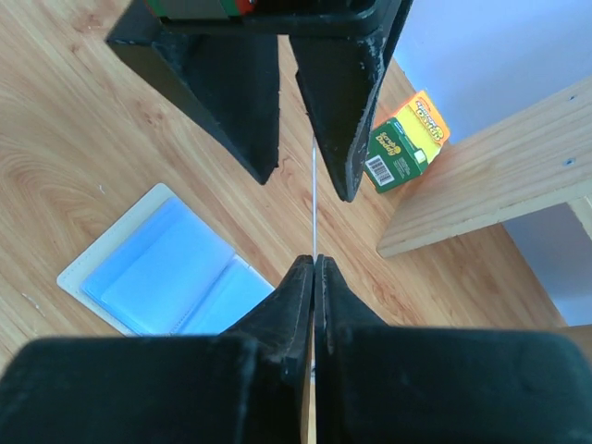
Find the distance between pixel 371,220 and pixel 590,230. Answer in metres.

Estimated: 0.218 m.

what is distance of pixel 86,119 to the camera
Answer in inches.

About 11.9 in from the camera.

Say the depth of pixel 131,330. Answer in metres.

About 0.272 m from the camera.

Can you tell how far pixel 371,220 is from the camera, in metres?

0.470 m, roughly.

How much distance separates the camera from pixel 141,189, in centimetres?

Estimated at 31.3 cm.

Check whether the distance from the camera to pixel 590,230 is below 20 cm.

No

